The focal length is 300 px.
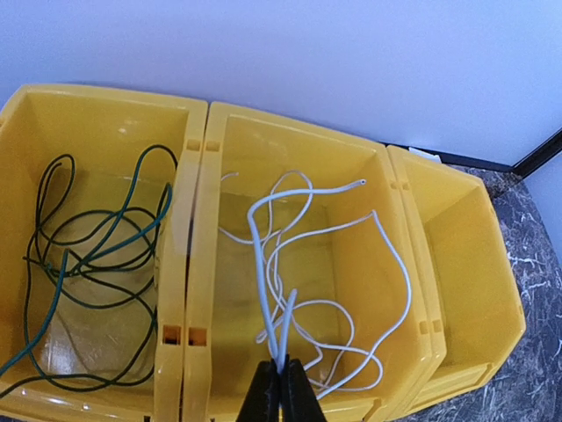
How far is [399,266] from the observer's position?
15.3 centimetres

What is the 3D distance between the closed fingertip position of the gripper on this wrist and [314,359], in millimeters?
106

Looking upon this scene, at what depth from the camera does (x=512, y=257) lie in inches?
13.00

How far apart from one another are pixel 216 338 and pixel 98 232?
4.04 inches

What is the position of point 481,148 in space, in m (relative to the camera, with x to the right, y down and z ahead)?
(0.358, -0.110, 0.425)

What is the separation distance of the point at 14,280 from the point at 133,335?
0.275 feet

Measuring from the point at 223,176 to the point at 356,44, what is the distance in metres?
0.159

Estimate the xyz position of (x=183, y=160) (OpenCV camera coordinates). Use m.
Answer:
(-0.042, -0.024, 0.136)

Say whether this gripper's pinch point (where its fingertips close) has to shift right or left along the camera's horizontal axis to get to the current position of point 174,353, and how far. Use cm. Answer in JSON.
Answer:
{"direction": "left", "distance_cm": 3.8}

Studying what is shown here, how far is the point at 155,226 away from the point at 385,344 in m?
0.161

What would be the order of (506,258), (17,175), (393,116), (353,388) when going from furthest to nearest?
(393,116), (506,258), (353,388), (17,175)

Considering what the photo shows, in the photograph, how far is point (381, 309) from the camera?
16.1cm

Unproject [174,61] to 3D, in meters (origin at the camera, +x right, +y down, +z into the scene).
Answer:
(-0.077, -0.117, 0.206)

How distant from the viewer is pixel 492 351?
0.181 meters

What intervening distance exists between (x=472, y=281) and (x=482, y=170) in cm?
27.7

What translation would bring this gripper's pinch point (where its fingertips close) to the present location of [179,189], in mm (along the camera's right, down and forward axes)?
(-44, -64, 36)

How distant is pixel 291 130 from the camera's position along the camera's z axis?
0.169 metres

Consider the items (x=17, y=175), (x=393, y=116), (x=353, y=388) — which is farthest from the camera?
(x=393, y=116)

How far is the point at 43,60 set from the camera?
16.3cm

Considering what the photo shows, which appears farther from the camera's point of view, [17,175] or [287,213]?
[287,213]

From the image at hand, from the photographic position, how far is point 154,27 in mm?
175

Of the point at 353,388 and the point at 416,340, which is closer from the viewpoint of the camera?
the point at 416,340

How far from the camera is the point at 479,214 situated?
0.724ft

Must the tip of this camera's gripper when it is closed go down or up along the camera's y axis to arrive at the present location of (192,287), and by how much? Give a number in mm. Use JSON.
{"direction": "up", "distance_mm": 26}

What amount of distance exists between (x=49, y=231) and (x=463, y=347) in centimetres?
33.6

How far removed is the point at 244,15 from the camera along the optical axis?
18.5 centimetres

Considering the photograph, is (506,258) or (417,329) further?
(506,258)
